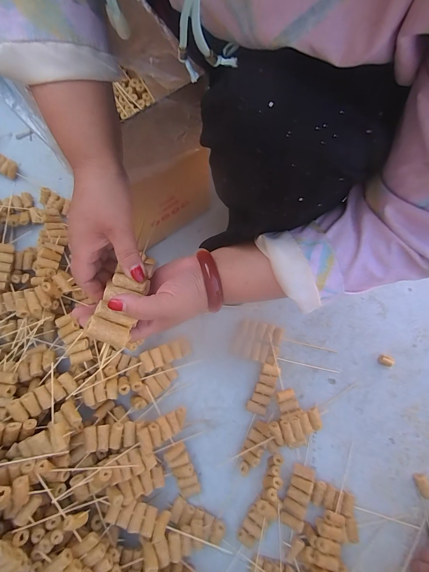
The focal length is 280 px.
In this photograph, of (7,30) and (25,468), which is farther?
(25,468)

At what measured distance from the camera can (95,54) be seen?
0.24 m

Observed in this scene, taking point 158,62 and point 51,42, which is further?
point 158,62

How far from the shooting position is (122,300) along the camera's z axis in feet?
0.85

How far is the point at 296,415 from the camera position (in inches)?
20.34

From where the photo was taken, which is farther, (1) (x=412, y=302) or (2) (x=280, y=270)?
(1) (x=412, y=302)

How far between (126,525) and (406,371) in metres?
0.58

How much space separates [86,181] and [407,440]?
695 mm

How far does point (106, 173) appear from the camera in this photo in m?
0.26

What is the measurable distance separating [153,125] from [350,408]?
597 mm

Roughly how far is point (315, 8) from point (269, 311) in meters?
0.51

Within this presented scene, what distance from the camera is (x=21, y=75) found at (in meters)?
0.22

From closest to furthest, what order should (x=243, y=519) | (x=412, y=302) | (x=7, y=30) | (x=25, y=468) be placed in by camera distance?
(x=7, y=30) → (x=25, y=468) → (x=243, y=519) → (x=412, y=302)

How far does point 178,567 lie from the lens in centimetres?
46.6

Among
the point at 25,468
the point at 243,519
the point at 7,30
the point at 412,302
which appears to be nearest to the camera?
the point at 7,30

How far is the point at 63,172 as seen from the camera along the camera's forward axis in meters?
0.66

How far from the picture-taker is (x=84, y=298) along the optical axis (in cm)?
56.9

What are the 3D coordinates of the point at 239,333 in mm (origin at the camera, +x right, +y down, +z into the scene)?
(53, 102, 599)

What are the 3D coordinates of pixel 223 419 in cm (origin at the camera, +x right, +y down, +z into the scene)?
(1.7, 26.2, 55.2)

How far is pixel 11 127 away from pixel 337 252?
83.2 centimetres

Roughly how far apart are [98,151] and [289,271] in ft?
0.67

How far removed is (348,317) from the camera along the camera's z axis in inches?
24.24

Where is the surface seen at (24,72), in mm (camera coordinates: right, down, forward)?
(-150, -169, 223)
